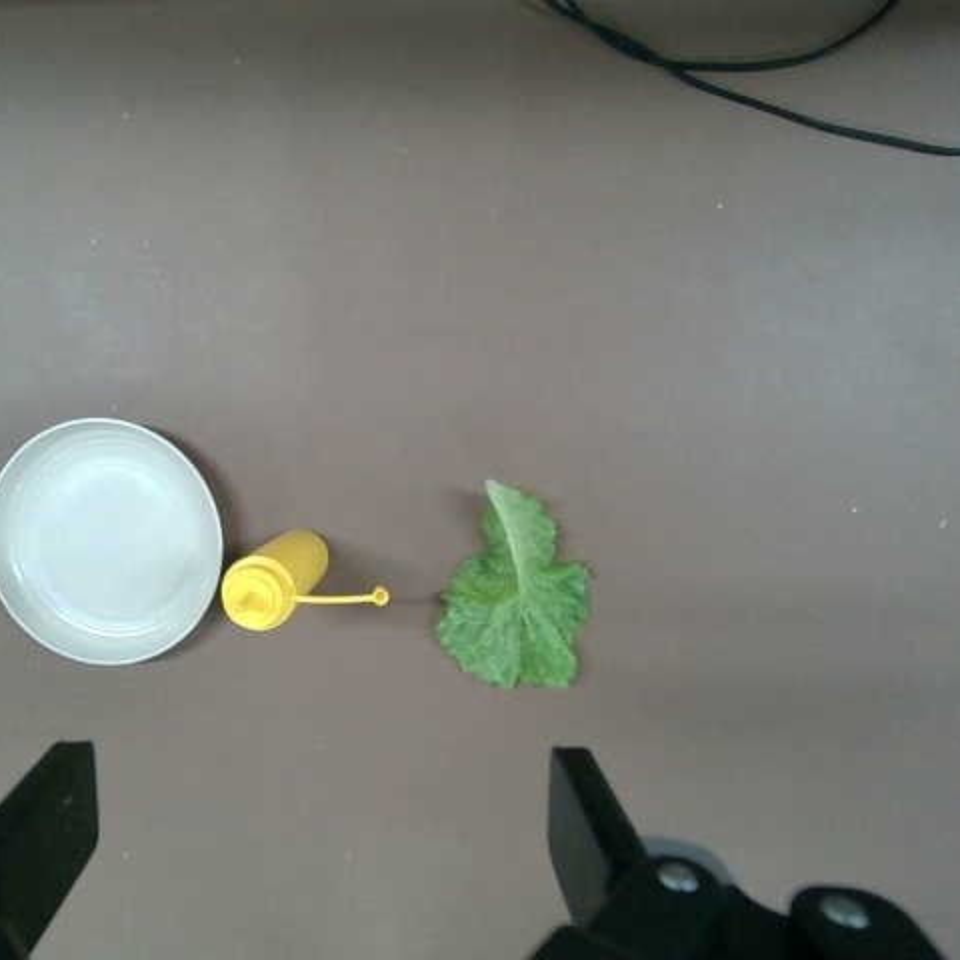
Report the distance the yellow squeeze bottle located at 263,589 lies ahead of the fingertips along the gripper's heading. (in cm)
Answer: 30.8
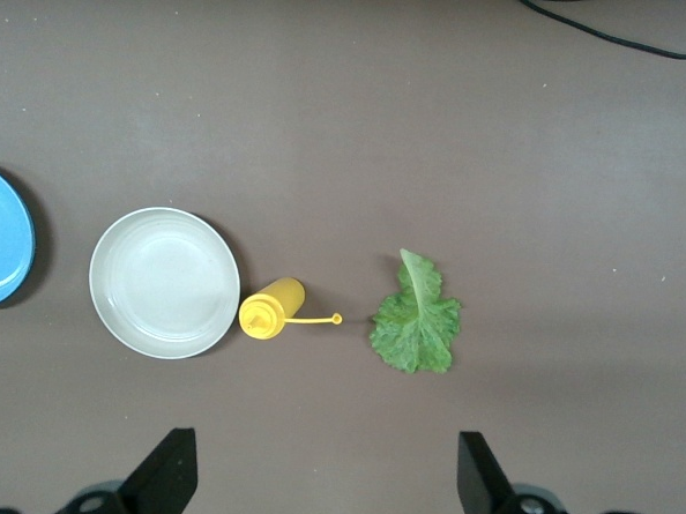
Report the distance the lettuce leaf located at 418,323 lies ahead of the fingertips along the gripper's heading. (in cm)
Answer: 40.9
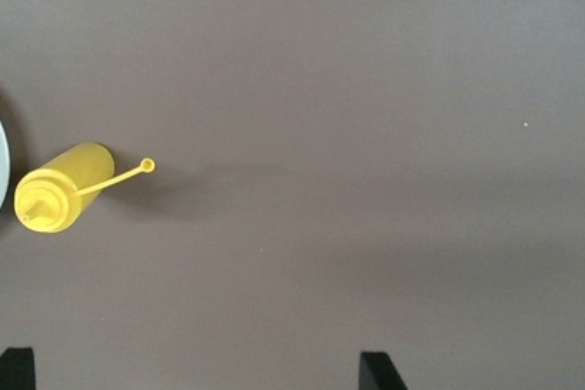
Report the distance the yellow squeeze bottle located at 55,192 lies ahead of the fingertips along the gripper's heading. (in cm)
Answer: 23.1
